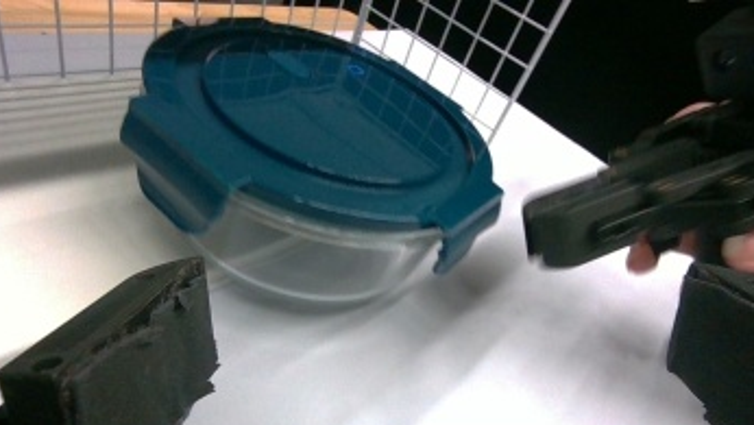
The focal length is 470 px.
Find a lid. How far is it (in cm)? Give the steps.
Pixel: (384, 160)
Edges: (129, 110), (491, 168)
Size in pixels = sqrt((491 - 129)**2 + (168 - 110)**2) = 367 px
Real size ~ 15.3 cm
Depth = focal length * real size / size in pixels = 470 * 15.3 / 367 = 19.6 cm
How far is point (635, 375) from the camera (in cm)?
27.5
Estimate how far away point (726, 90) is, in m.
0.193
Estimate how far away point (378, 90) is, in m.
0.243
